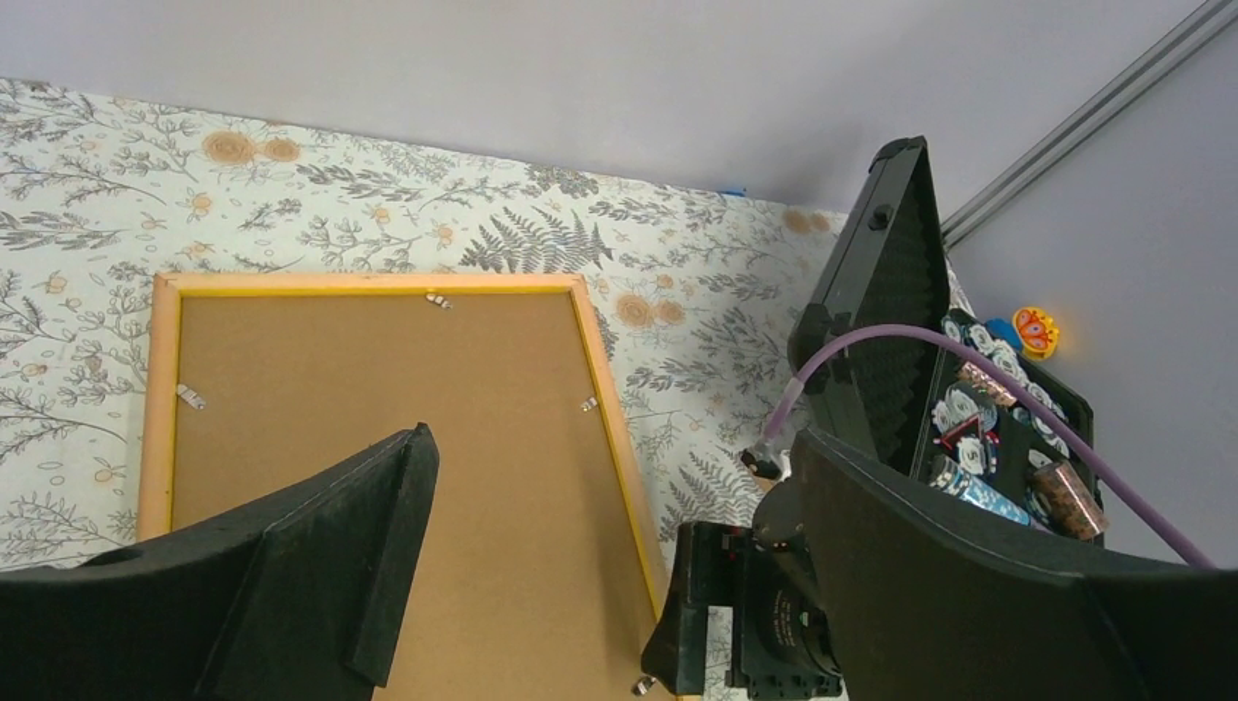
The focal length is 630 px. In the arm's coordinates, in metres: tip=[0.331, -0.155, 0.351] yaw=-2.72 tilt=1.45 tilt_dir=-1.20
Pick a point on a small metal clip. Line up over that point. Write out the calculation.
Small metal clip: at (187, 393)
Where the gripper would land: (432, 639)
Error right in the image ~ -0.191 m
Error up in the image ~ 0.147 m
Image right, in the arm's axes = (cos(yaw), sin(yaw)) = (cos(-2.72), sin(-2.72)) = (-0.912, -0.409)
Image up, in the arm's axes = (-sin(yaw), cos(yaw)) = (0.409, -0.912)
Move = error right * image right + error up * image up = -0.191 * (-0.912, -0.409) + 0.147 * (0.409, -0.912) = (0.234, -0.056) m
Goal = tip + move = (0.331, -0.155) + (0.234, -0.056) = (0.565, -0.211) m
Length of the move = sqrt(0.234**2 + (-0.056)**2) = 0.241 m
Lined up before moving (within 0.02 m)? 0.241 >= 0.02, so no
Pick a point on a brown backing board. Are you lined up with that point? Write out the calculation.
Brown backing board: at (320, 371)
Where the gripper would land: (432, 639)
Error right in the image ~ -0.111 m
Error up in the image ~ 0.182 m
Image right, in the arm's axes = (cos(yaw), sin(yaw)) = (cos(-2.72), sin(-2.72)) = (-0.912, -0.409)
Image up, in the arm's axes = (-sin(yaw), cos(yaw)) = (0.409, -0.912)
Move = error right * image right + error up * image up = -0.111 * (-0.912, -0.409) + 0.182 * (0.409, -0.912) = (0.176, -0.121) m
Goal = tip + move = (0.331, -0.155) + (0.176, -0.121) = (0.507, -0.276) m
Length of the move = sqrt(0.176**2 + (-0.121)**2) = 0.214 m
Lined up (within 0.02 m)? 0.214 >= 0.02, so no
